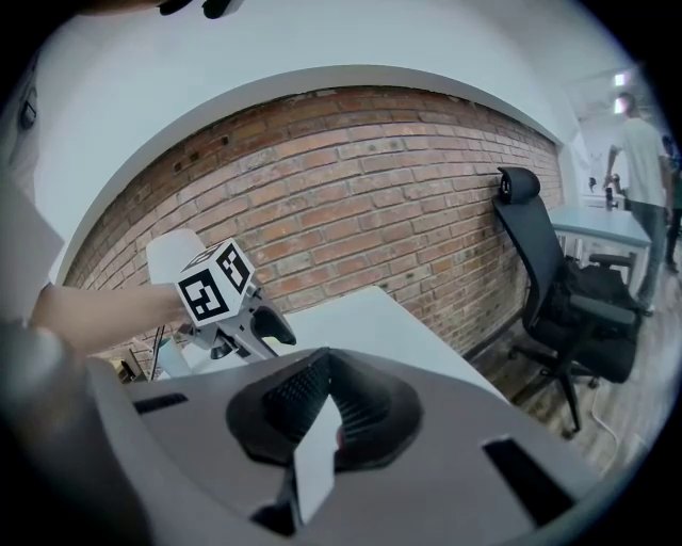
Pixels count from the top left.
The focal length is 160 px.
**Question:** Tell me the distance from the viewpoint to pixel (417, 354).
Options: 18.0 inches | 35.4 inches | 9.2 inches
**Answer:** 9.2 inches

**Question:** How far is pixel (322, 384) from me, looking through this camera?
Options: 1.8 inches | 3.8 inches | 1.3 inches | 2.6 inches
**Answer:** 3.8 inches

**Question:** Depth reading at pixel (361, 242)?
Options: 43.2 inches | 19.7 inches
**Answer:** 19.7 inches

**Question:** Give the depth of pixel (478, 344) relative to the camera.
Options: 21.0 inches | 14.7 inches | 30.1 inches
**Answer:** 30.1 inches

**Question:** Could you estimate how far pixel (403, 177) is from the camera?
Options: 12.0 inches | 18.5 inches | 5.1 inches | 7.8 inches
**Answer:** 18.5 inches

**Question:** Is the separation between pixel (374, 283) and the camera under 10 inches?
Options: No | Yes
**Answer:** No

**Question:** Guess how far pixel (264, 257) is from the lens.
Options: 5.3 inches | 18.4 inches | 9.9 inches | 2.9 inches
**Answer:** 18.4 inches

